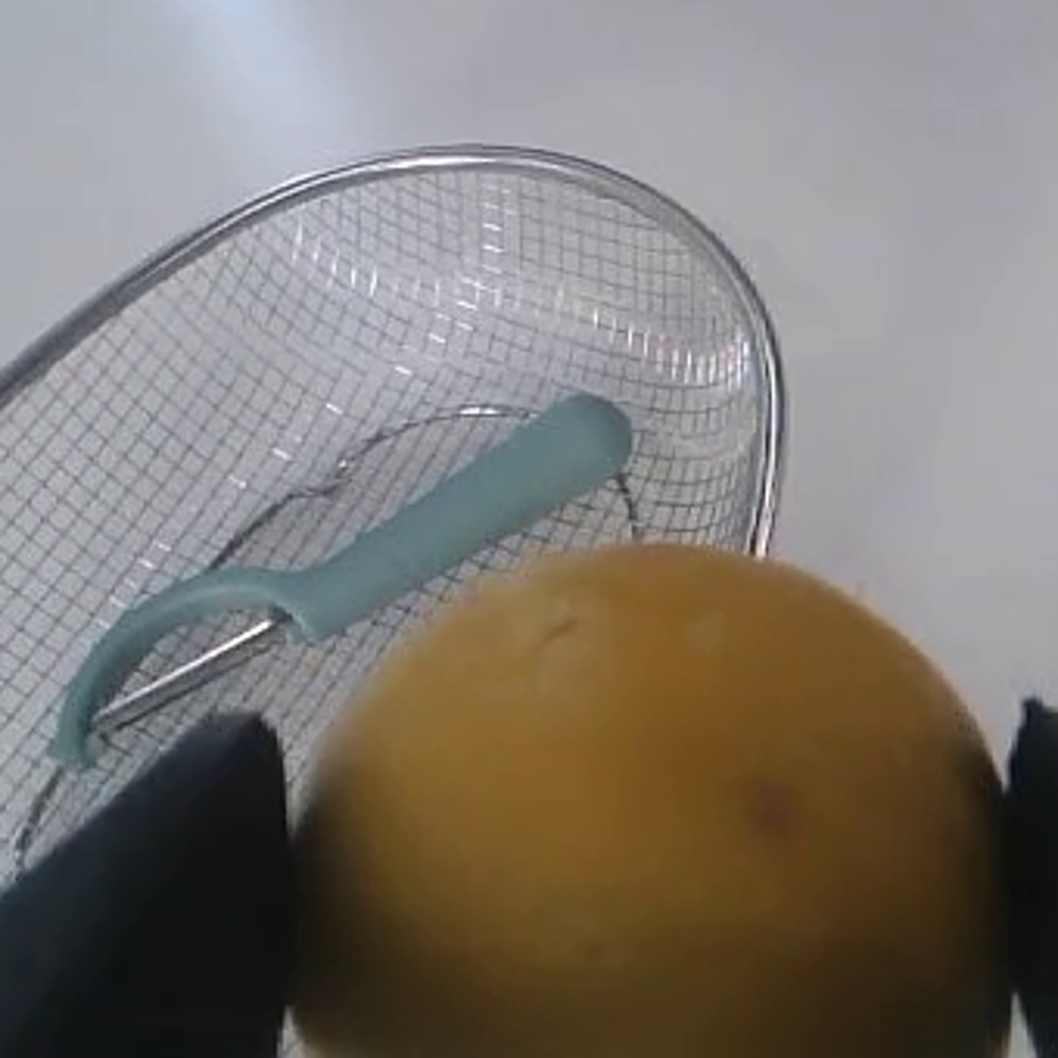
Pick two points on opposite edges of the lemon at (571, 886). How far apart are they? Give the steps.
Physical size ≈ 5.0 cm
Edge pixels: (306, 886), (1000, 886)
Size in the image = 1000 − 306 = 694 px
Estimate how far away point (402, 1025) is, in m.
0.103
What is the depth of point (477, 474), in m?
0.392
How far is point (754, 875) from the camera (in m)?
0.100
